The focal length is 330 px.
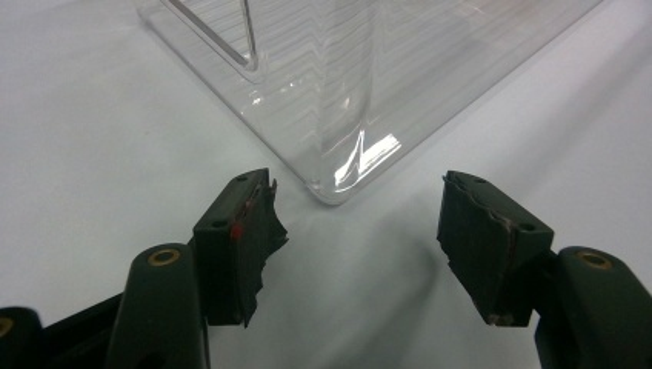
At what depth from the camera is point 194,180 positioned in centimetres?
12.6

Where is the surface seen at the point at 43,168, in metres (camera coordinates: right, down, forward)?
(-0.108, -0.006, 0.127)

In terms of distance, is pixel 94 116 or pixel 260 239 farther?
pixel 94 116

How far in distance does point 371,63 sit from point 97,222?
0.439ft

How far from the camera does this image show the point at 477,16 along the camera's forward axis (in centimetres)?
18.9

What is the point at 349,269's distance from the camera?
109mm

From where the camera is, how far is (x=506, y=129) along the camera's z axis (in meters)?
0.144

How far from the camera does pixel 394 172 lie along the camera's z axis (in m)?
0.130

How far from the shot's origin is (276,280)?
0.107 metres

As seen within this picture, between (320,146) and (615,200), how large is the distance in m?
0.116

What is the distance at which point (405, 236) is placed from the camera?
116 millimetres

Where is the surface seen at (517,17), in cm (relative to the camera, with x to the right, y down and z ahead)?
(11.0, -9.6, 19.0)

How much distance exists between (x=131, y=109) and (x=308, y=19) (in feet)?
0.334

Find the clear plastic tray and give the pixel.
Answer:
[345, 76]

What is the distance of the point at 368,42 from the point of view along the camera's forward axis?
172 millimetres

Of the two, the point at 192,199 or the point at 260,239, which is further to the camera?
the point at 192,199
